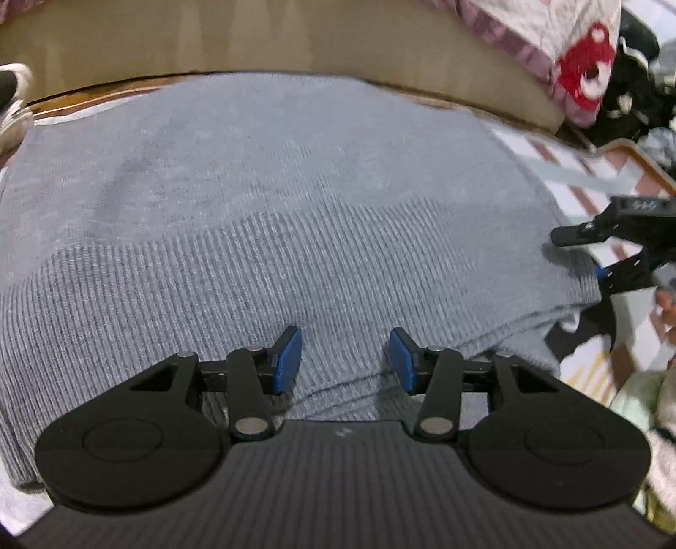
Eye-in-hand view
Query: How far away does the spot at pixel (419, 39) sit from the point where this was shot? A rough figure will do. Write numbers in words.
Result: Three hundred seventy-five millimetres
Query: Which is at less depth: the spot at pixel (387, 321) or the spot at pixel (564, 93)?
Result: The spot at pixel (387, 321)
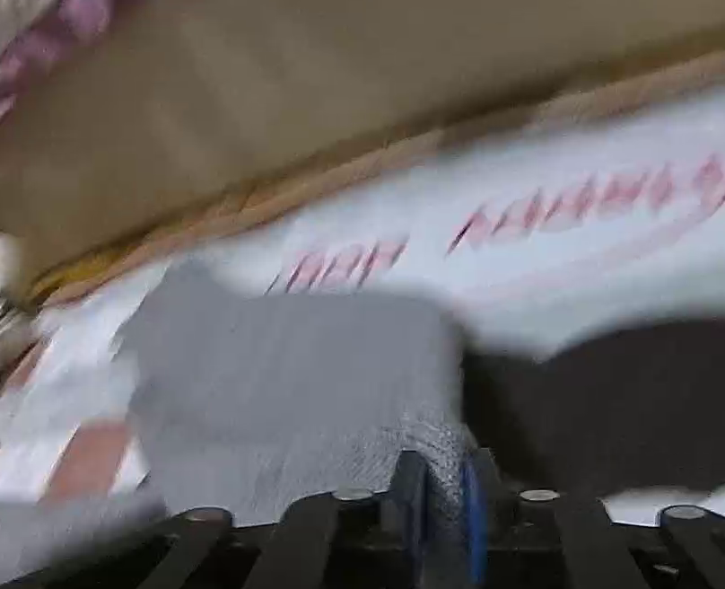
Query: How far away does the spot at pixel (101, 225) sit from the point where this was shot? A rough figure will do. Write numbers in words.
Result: Six hundred twenty-eight millimetres
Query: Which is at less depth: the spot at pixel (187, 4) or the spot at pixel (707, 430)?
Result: The spot at pixel (707, 430)
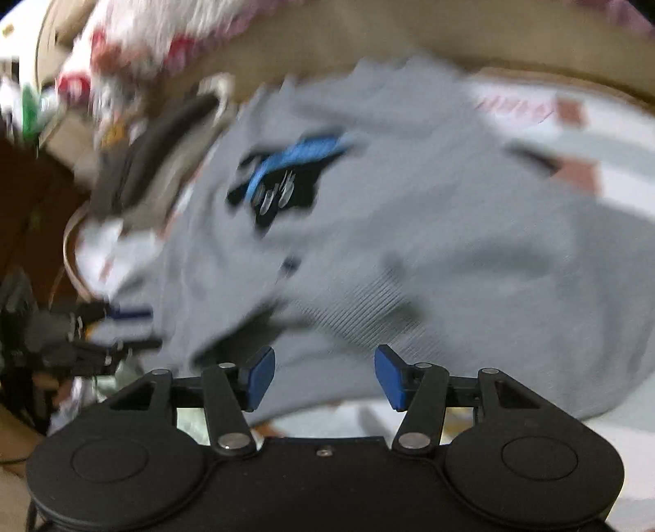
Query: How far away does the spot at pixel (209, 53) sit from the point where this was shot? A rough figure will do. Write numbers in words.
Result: Five hundred twenty-eight millimetres
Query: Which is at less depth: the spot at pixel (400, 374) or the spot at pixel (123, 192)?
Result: The spot at pixel (400, 374)
